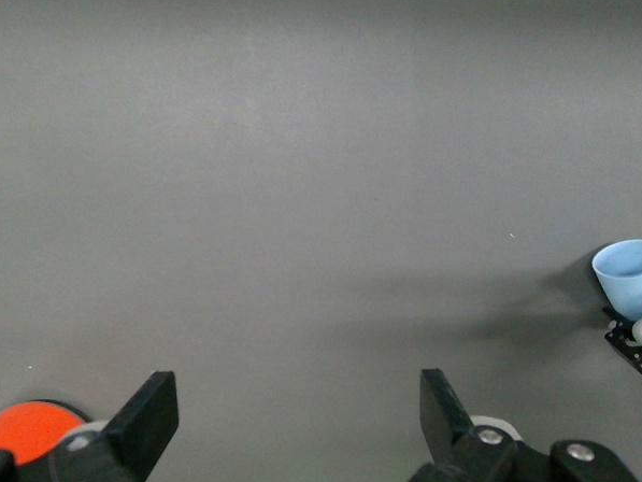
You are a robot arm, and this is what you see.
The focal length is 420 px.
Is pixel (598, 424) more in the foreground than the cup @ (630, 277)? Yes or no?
no
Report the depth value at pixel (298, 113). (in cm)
54.8 centimetres
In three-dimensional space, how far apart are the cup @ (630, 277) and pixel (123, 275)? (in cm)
67.4 centimetres
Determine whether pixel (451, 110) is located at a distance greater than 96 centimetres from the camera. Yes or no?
no
